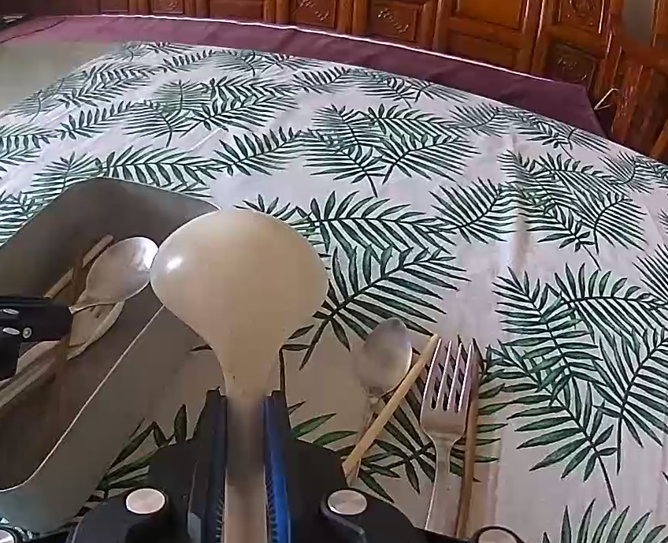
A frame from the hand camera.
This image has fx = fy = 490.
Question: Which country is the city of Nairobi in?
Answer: Nairobi is in Kenya.

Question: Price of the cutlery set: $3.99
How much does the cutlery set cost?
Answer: The cutlery set costs $3.99.

Question: What is the distance between the camera and the metal fork at (449, 396) in centimeters?
Answer: 26.2 cm

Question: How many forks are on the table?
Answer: One fork

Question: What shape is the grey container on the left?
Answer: The container is rectangular with rounded corners.

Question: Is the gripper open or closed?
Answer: Closed on an object

